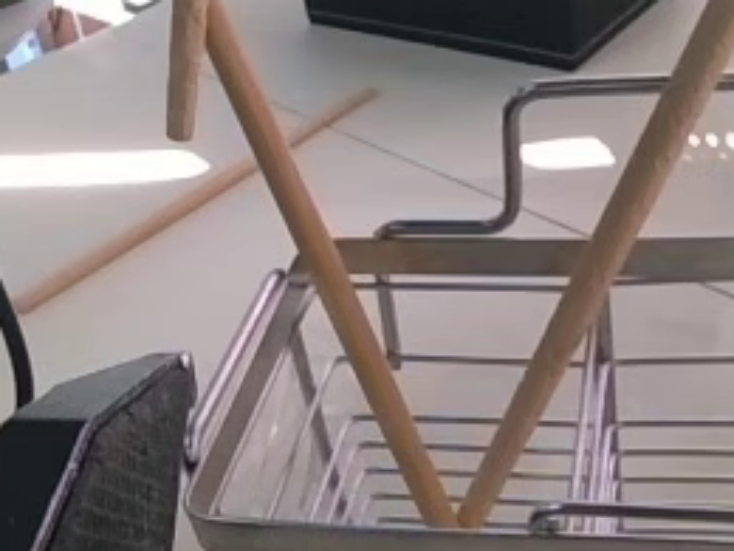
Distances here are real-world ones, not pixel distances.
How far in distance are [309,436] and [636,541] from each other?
0.328 feet

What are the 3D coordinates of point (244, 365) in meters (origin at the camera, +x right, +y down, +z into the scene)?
(-0.025, 0.019, 0.228)

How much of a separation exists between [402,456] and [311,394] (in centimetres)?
2.5

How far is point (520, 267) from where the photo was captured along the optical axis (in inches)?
9.53

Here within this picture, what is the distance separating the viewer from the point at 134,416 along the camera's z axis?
84 millimetres

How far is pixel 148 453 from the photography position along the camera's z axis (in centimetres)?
8.8

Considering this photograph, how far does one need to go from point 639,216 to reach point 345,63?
1.561ft

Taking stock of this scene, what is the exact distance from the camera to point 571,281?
0.227m

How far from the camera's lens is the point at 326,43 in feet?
2.316

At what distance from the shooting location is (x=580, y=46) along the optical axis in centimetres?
62.2

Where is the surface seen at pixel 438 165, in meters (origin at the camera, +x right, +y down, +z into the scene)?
(0.035, -0.054, 0.560)

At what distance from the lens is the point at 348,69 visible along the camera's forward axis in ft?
2.205

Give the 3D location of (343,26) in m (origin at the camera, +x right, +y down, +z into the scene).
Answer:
(-0.016, -0.158, 0.720)

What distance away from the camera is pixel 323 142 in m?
0.599

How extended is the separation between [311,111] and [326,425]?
391 mm

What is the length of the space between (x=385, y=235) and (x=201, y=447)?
6.8 cm

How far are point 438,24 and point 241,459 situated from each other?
19.13 inches

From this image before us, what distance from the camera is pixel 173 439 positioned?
96 millimetres
